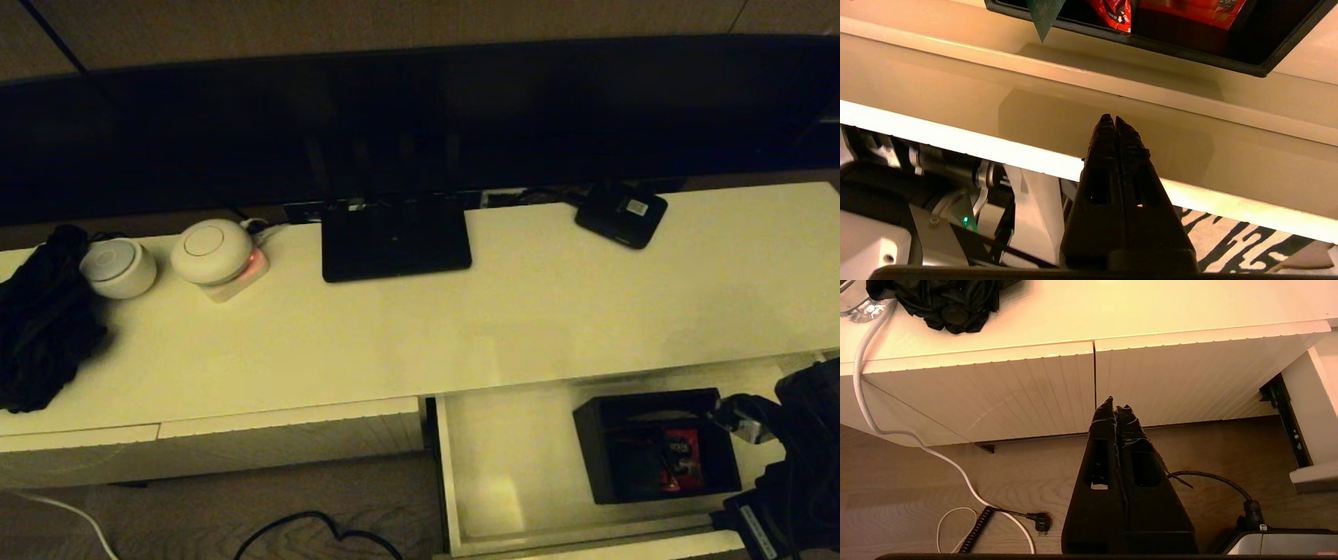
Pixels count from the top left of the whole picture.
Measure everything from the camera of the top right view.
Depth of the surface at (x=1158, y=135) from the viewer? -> 6.0 inches
